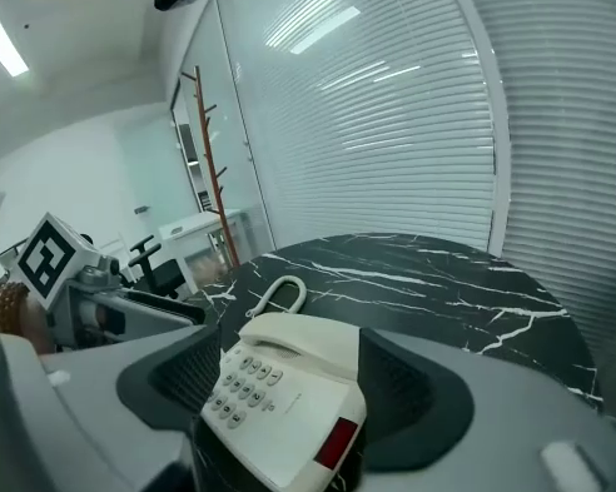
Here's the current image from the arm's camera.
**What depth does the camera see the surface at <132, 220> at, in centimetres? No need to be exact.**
203 cm

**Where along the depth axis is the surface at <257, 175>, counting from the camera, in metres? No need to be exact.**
1.07 m

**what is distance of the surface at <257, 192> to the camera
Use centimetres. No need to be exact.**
112 cm

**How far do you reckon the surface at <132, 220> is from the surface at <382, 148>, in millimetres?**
3091 mm

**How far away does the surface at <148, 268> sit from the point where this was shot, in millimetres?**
1087 mm

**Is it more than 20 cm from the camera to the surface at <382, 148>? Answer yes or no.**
Yes

